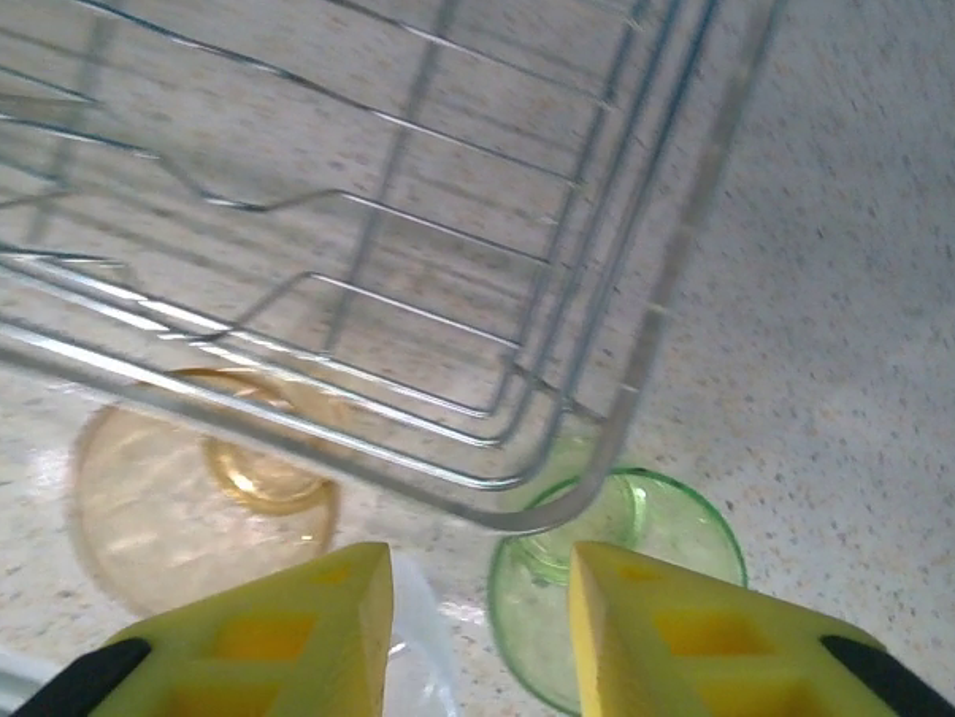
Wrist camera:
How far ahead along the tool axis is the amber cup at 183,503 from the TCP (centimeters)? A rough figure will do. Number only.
12
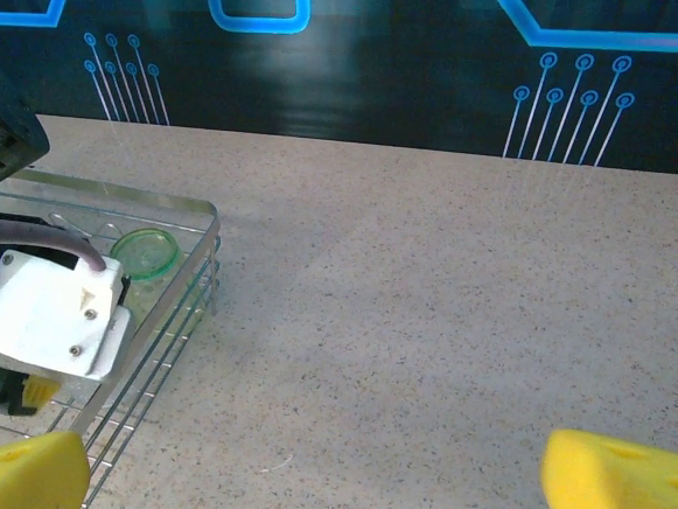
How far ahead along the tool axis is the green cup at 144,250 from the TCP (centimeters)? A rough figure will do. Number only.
27
